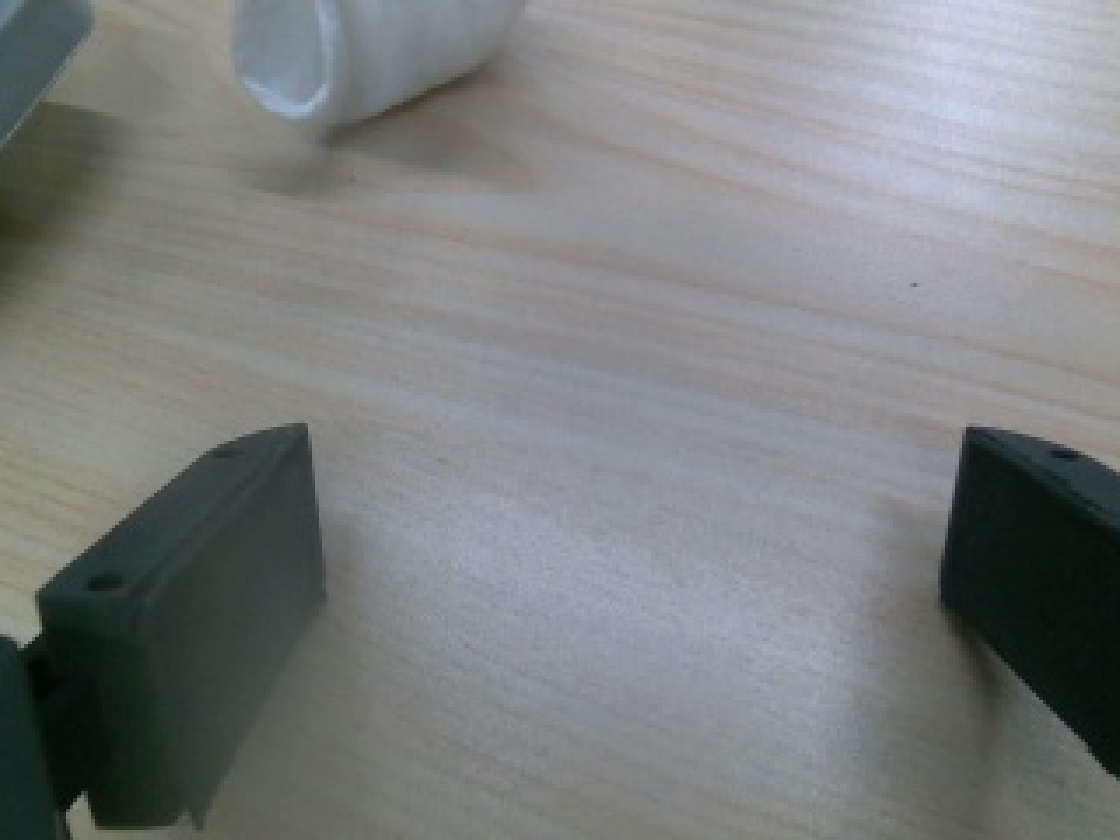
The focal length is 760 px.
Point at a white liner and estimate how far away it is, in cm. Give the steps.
Position in the image: (365, 54)
Endpoints: (236, 64), (481, 64)
Size in pixels = 481 - 236 = 245 px
True size ~ 4.5 cm
Distance from the camera = focal length * true size / size in pixels = 760 * 4.5 / 245 = 14.0 cm
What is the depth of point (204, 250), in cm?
13.2
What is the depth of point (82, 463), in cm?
11.3
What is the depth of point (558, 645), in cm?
10.1
